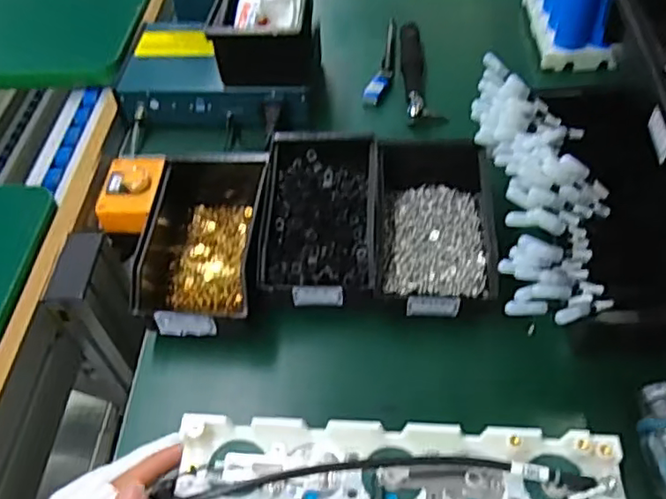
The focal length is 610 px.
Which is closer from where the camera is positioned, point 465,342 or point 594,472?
point 594,472

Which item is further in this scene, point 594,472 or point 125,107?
point 125,107

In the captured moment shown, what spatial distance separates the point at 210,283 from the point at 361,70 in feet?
1.36

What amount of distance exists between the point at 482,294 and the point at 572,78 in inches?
16.35

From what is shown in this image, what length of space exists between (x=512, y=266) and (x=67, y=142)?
0.55 metres

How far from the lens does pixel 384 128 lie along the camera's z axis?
2.403 ft

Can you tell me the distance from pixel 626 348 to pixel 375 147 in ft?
0.94

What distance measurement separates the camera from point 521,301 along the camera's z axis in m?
0.45

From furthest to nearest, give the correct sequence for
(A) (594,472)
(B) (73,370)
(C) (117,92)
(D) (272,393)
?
(C) (117,92)
(B) (73,370)
(D) (272,393)
(A) (594,472)

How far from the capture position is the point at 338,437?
1.108 ft

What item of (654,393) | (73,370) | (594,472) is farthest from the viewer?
(73,370)

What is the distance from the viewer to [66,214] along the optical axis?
625 millimetres

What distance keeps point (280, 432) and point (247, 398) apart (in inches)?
8.11

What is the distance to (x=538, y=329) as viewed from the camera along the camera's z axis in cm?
54.3

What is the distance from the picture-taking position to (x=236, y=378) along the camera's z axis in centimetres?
54.0

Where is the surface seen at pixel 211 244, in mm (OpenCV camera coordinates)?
(-123, -5, 616)

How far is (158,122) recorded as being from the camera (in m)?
0.75

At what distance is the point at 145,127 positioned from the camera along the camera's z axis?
744 millimetres

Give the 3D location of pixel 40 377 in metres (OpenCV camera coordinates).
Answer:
(-0.270, 0.118, 0.557)

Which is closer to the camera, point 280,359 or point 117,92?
point 280,359

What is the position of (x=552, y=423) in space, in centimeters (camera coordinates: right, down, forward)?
(18.6, 14.8, 52.1)

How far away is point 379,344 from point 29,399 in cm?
31.7

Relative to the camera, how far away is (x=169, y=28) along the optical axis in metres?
0.80
